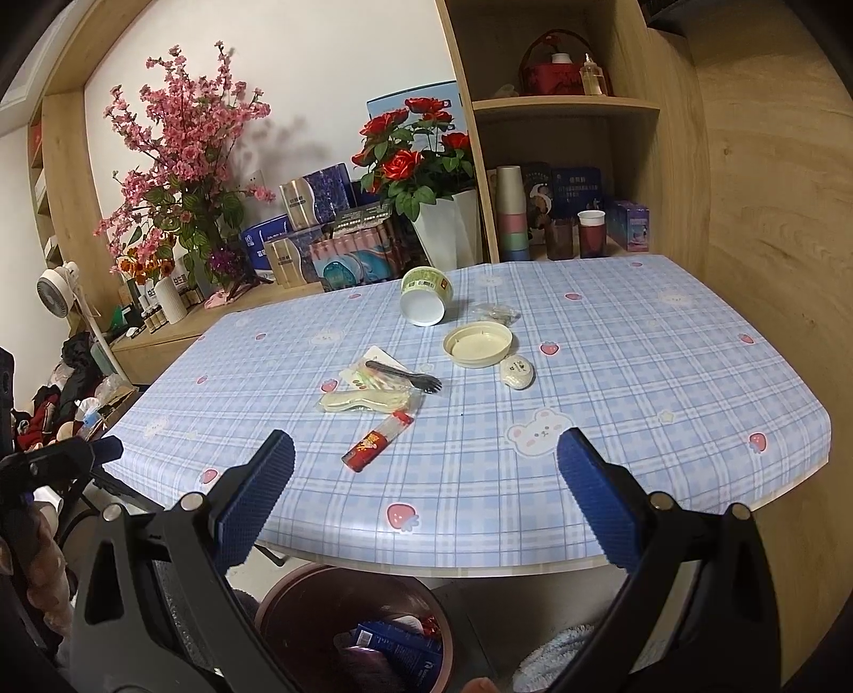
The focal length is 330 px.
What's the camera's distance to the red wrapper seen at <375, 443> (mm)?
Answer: Close to 319 mm.
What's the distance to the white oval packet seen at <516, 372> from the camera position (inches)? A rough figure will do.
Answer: Close to 14 in.
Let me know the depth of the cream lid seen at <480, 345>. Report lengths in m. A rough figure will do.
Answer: It's 0.44 m away.
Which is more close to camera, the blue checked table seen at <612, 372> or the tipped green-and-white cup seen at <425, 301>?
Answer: The nearer one is the blue checked table.
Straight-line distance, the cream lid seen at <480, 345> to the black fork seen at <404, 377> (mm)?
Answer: Approximately 114 mm.
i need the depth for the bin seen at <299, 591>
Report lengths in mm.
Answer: Around 336 mm.
